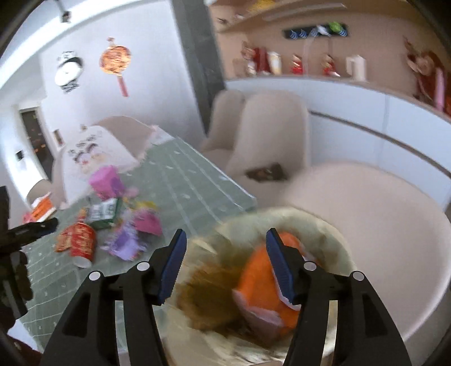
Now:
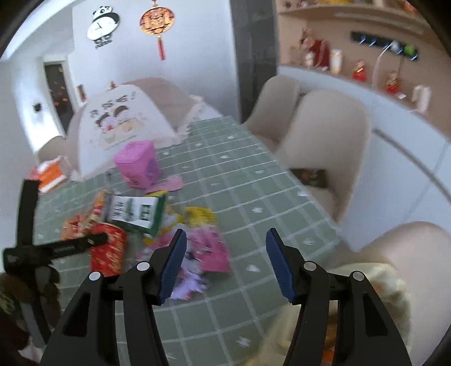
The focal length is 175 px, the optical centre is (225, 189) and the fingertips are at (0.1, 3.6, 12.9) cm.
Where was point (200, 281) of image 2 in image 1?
[138, 240]
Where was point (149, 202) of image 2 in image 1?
[113, 203]
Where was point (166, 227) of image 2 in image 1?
[123, 217]
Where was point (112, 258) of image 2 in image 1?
[80, 243]
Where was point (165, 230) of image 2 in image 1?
[123, 219]
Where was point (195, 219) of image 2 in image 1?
[140, 207]
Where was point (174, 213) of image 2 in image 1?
[129, 208]
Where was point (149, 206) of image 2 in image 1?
[113, 205]
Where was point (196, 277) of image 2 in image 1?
[133, 236]
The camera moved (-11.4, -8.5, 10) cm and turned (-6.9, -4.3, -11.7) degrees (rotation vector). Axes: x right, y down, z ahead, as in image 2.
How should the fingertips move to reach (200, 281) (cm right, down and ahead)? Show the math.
Same point in image 1: (138, 240)
Lens distortion: large, but it mostly cancels out here
Without the rotation = (138, 240) rotated by (6.9, 4.3, 11.7) degrees = (149, 200)
Disparity in y = 200 - 281 = -81 px
Pixels from centre = 200 - 189 = 11 px
Depth = (focal length · move down - pixels from centre · move ahead) / disparity = (175 · (-8.5) - 11 · 10) / (-81) = (-1487.5 - 110) / (-81) = -1597.5 / (-81) = 19.7 cm
Right of the camera ≈ -3.2 cm
Down from the camera ≈ 11.6 cm
From the fingertips = (right, down, depth) - fingertips = (-3.2, 11.6, 19.7) - (0.1, 3.6, 12.9) = (-3.3, 8.0, 6.8) cm
Between the fingers? no
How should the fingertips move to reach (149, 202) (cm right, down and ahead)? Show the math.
Same point in image 1: (113, 203)
Lens distortion: too large to triangulate
Depth by eye ≈ 26.4 cm
Right of the camera ≈ -12.4 cm
Down from the camera ≈ 2.2 cm
From the fingertips = (right, down, depth) - fingertips = (-12.4, 2.2, 26.4) - (0.1, 3.6, 12.9) = (-12.5, -1.4, 13.5) cm
Between the fingers? no
